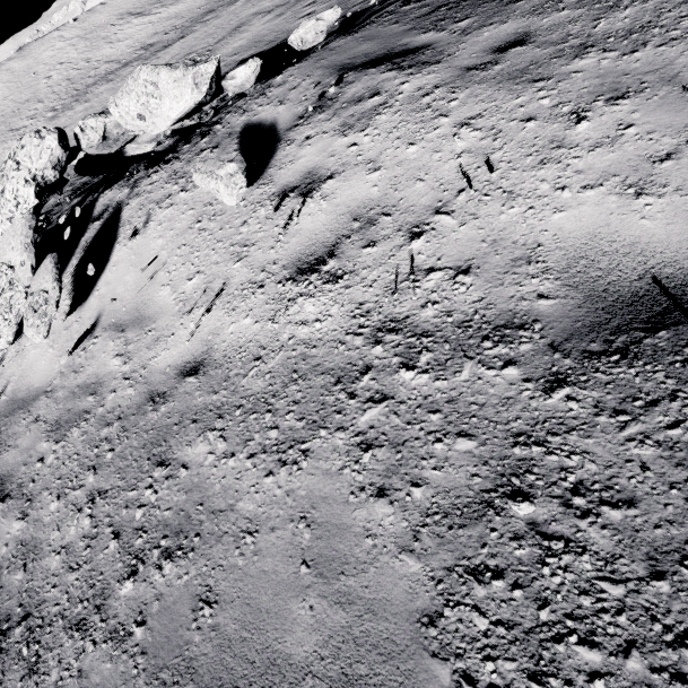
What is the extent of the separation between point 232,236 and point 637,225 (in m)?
3.30

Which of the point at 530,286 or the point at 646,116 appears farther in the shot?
the point at 646,116

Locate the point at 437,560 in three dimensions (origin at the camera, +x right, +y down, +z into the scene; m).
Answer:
(0.40, 0.93, 1.55)

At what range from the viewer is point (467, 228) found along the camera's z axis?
253 centimetres

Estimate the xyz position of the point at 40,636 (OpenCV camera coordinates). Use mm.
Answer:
(-1841, 1772, 2132)

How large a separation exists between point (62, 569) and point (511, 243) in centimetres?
365

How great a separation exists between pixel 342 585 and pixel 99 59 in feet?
221

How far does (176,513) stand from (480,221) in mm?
2774

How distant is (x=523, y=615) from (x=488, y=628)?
14 cm

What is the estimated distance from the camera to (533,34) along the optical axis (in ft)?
11.2

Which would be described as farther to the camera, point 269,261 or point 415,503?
point 269,261

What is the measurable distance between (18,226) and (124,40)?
6342 cm

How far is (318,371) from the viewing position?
248 centimetres

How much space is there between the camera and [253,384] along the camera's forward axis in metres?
2.67

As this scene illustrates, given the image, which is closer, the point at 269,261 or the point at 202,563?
the point at 202,563

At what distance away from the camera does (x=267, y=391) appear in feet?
8.43

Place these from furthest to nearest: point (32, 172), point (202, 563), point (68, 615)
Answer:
point (32, 172) > point (68, 615) > point (202, 563)

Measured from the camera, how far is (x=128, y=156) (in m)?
6.96

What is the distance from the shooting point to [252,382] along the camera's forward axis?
269 centimetres

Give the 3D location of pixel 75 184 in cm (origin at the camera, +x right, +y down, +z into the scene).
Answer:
(-1884, -1115, 2515)

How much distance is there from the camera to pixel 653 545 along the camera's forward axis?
1.32 meters

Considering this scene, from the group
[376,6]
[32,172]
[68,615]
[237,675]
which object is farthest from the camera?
[376,6]

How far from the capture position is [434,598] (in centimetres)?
148
